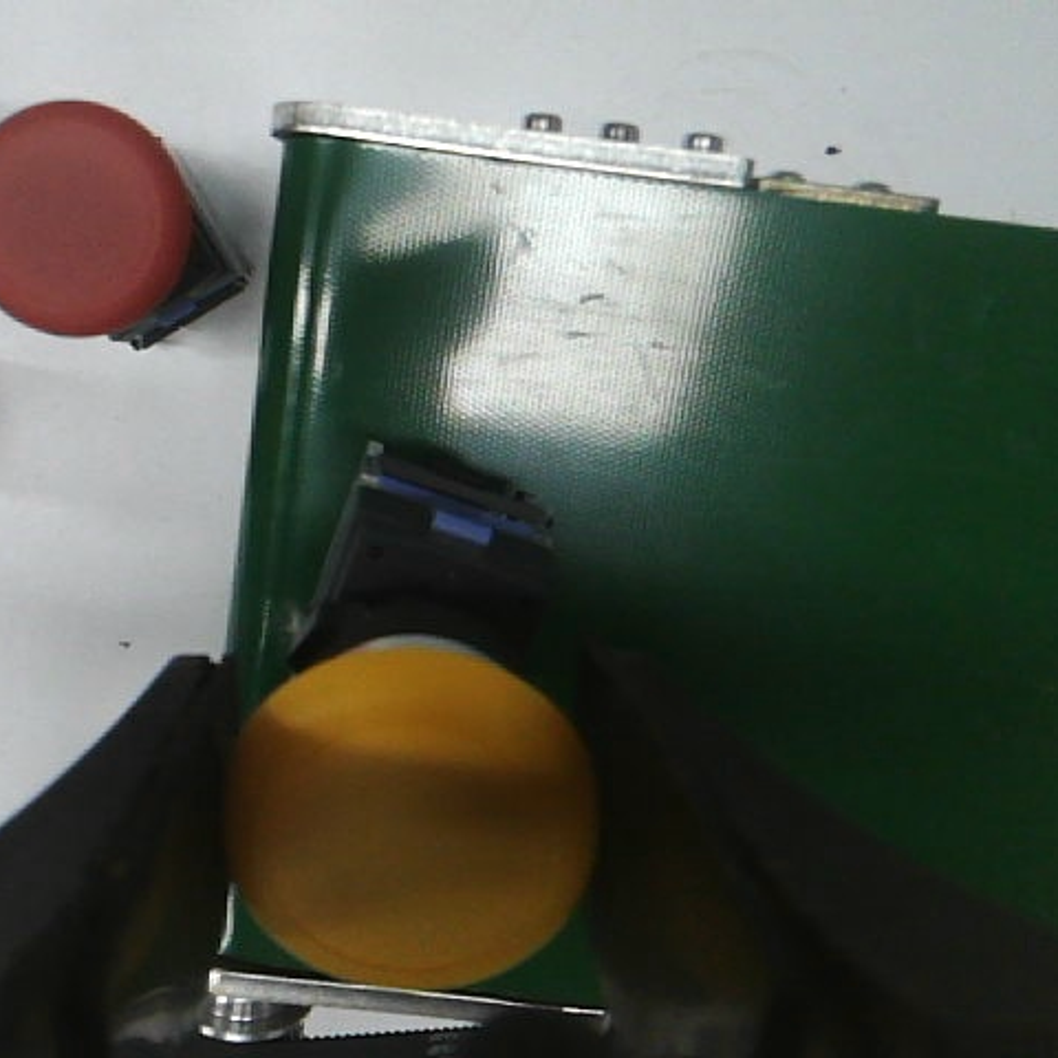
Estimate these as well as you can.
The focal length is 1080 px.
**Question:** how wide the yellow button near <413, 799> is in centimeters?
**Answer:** 3.9 cm

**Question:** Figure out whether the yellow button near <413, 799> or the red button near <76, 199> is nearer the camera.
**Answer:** the yellow button

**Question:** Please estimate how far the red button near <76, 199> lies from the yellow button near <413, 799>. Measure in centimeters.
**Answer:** 11.8 cm

